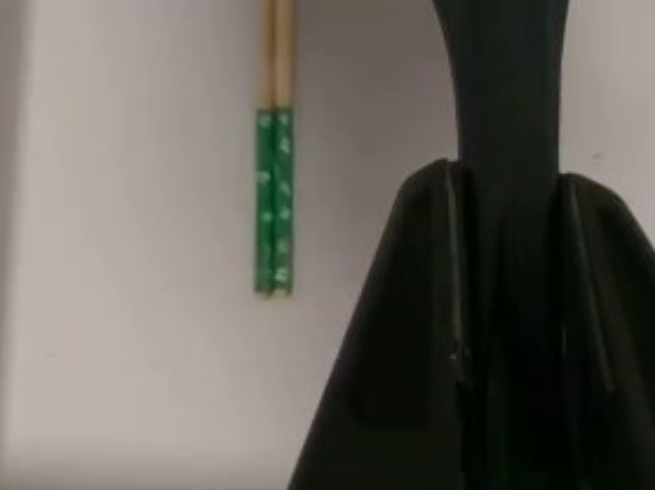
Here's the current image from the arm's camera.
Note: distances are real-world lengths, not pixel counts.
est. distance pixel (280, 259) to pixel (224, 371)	52 mm
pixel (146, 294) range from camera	323 mm
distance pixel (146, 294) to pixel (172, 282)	11 mm
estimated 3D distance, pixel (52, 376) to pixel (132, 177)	85 mm
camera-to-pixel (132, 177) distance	322 mm
